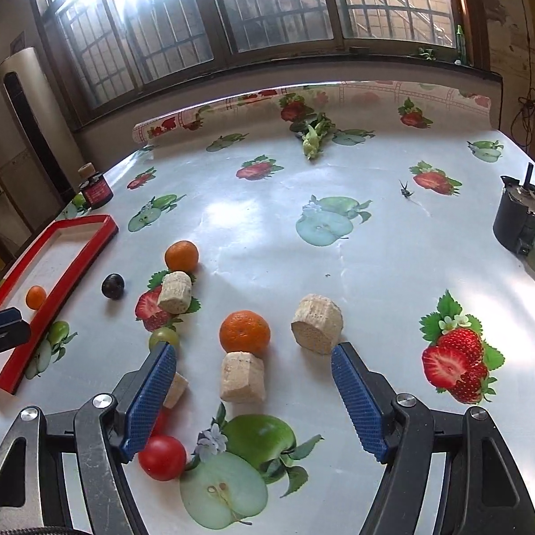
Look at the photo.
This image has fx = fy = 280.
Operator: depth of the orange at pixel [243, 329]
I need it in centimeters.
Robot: 18.4 cm
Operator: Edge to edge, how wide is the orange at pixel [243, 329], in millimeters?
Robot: 35 mm
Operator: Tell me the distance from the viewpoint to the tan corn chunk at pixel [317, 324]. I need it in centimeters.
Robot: 17.2 cm
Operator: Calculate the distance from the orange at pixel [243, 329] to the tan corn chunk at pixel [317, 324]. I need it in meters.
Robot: 0.050 m
